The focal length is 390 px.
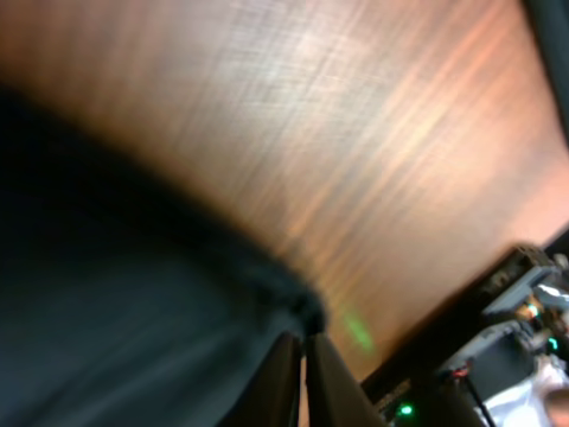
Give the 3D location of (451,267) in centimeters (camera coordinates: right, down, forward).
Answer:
(10.0, 3.2, 22.7)

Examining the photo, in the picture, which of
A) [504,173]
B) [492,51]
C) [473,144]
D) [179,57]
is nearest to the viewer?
[179,57]

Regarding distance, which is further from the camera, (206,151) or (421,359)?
(421,359)

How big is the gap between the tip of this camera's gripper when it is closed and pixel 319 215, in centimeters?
4.8

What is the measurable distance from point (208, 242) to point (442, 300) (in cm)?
21.4

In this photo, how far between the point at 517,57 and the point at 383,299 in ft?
0.457

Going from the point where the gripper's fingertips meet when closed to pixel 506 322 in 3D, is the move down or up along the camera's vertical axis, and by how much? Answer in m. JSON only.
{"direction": "down", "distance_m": 0.043}

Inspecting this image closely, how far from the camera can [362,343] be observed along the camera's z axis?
0.253 metres

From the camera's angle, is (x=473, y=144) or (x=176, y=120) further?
(x=473, y=144)

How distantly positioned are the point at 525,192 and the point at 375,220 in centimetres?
10.9

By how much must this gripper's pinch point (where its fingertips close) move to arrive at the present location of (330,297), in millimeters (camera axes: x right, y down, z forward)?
(17, 4, 84)

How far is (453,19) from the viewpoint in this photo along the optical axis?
94mm

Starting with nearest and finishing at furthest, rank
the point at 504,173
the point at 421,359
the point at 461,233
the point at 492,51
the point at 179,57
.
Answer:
1. the point at 179,57
2. the point at 492,51
3. the point at 504,173
4. the point at 461,233
5. the point at 421,359

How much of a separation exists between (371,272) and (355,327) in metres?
0.059

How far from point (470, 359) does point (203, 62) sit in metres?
0.305

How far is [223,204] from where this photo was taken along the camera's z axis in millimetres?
105

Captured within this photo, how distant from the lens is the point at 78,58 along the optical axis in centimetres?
6.5

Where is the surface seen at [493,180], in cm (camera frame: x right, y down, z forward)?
(9.6, -1.5, 17.1)

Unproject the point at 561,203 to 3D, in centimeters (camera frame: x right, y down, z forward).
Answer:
(17.8, -0.6, 23.7)

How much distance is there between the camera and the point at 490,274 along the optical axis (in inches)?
10.43

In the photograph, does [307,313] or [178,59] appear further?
[307,313]

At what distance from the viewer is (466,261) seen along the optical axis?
23.4cm

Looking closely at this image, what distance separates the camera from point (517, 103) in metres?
0.134

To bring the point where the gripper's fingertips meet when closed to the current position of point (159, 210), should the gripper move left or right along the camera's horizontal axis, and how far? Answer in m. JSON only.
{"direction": "left", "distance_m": 0.035}

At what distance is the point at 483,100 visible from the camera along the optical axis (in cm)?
12.3

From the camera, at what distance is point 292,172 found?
10.7 cm

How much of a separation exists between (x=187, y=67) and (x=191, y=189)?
0.032 meters
